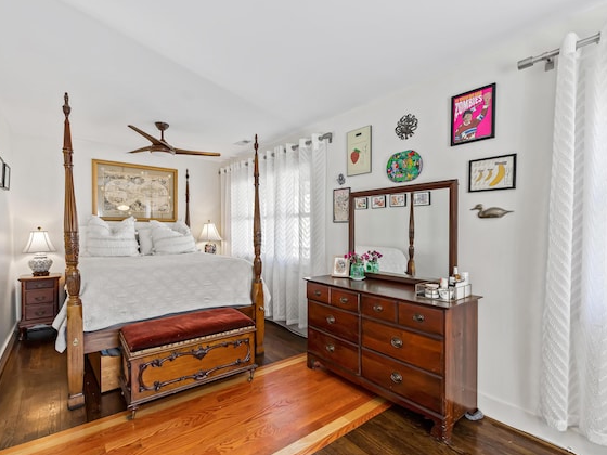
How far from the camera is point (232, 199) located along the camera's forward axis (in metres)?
5.12

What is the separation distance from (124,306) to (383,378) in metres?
1.99

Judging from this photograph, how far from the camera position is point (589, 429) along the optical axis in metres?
1.66

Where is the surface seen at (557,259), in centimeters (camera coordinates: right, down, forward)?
(138, 17, 176)

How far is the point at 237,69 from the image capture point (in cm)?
254

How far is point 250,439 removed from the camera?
1884 millimetres

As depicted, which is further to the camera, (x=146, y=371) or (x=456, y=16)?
(x=146, y=371)

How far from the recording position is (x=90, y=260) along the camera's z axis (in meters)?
3.37

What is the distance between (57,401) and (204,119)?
9.34 feet

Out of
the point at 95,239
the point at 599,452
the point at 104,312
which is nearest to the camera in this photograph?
the point at 599,452

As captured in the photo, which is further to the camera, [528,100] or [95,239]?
[95,239]

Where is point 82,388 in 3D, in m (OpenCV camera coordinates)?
(-1.60, 1.17, 2.30)

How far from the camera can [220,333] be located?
2.45 meters

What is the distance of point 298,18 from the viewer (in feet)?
6.19

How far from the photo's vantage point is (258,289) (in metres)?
3.12

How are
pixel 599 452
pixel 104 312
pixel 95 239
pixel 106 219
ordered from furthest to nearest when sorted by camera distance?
pixel 106 219, pixel 95 239, pixel 104 312, pixel 599 452

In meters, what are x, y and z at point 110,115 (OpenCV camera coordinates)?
(-2.06, -1.19, 3.37)

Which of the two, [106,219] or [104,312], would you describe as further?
[106,219]

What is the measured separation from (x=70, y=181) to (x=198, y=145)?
260cm

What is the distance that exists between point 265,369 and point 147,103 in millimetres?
2729

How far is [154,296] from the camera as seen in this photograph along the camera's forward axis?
2620mm

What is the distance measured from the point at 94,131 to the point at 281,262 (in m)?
2.84

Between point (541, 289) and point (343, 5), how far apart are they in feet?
6.53
